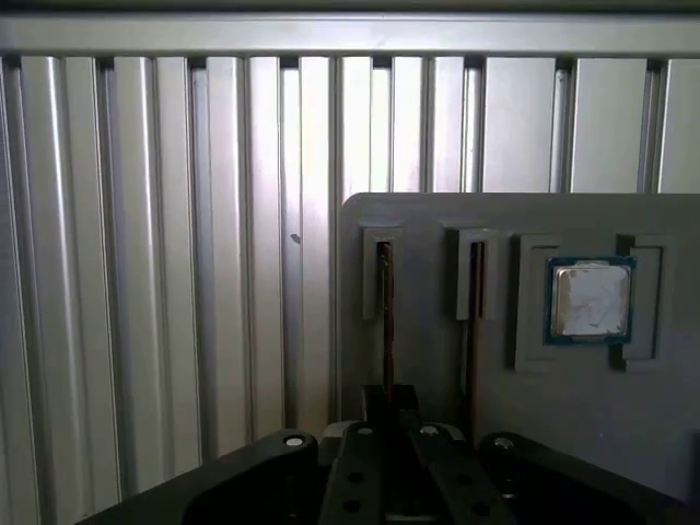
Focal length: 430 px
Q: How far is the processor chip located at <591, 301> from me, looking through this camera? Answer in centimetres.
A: 17.6 centimetres
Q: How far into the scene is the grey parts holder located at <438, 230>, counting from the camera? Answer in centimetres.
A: 18.2 centimetres
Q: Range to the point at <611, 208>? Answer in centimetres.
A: 18.2 centimetres
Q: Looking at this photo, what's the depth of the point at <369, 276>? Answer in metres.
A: 0.179 metres
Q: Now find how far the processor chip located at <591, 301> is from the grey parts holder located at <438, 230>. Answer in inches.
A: 2.7 inches
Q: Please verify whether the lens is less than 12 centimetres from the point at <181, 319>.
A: No
